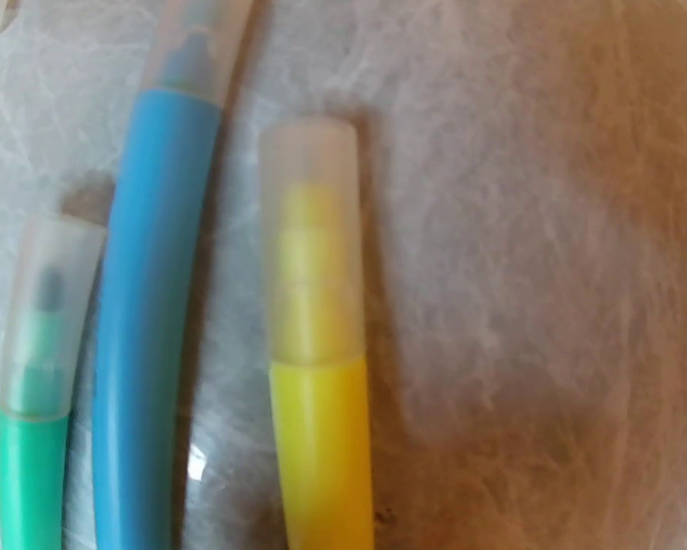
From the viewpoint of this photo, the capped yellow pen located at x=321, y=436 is 73 millimeters away.
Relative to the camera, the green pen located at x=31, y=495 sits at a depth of 75 millimeters.
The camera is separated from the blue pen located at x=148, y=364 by 74 millimeters.
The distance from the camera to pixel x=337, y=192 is 78 millimeters.
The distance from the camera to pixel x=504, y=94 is 83 millimeters.
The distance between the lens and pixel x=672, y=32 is 82 millimeters.
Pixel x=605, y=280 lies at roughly 84 millimeters from the camera.
